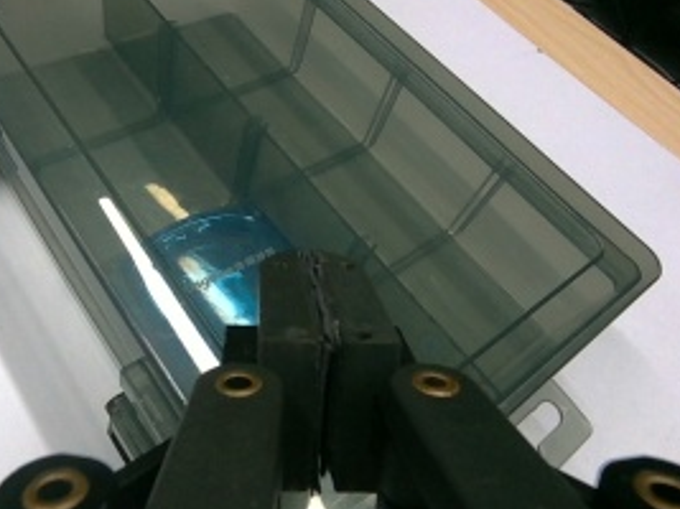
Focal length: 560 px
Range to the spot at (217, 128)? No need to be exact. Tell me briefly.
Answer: Approximately 18 cm.
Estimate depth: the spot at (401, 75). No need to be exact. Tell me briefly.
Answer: It's about 20 cm away.
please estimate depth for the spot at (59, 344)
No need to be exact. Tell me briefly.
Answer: 15 cm.
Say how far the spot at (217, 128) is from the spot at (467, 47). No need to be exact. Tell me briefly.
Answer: roughly 16 cm
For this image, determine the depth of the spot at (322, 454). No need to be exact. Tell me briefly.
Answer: 8 cm from the camera.
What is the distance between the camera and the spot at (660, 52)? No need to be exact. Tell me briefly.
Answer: Estimated at 165 cm.
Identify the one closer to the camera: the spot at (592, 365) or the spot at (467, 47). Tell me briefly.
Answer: Should be the spot at (592, 365).
